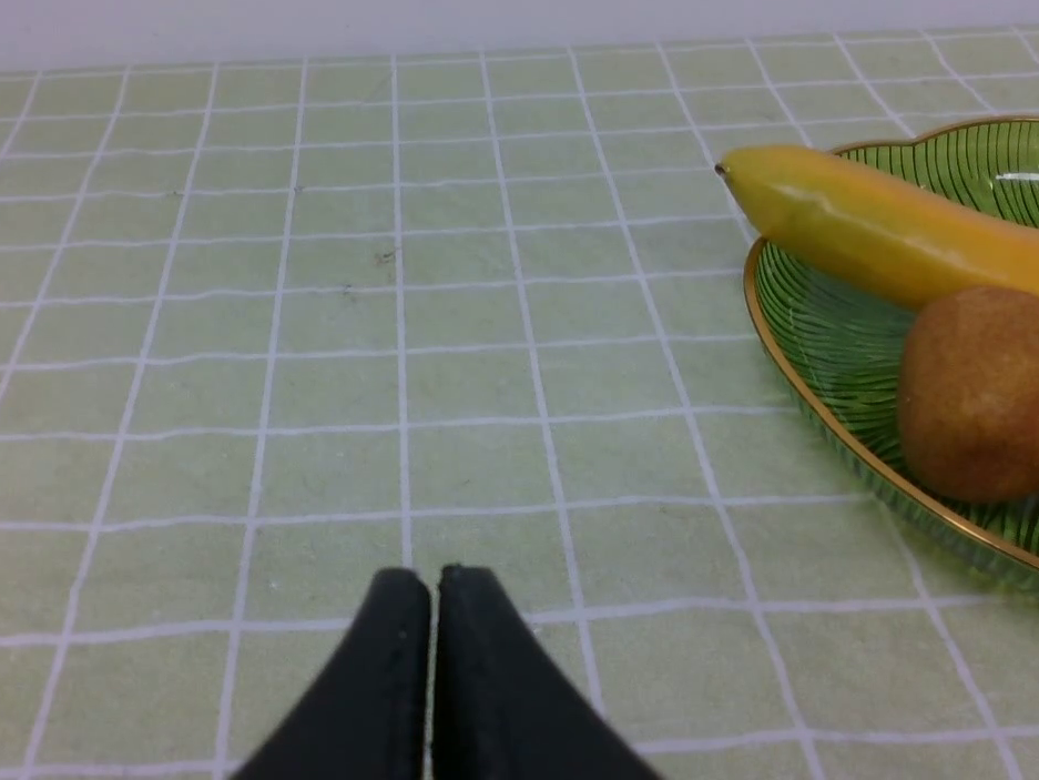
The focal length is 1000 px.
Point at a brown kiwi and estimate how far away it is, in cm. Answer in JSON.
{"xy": [990, 406], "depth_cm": 27.7}
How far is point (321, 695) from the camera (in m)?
0.086
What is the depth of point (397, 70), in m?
0.581
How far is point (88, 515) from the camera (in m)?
0.316
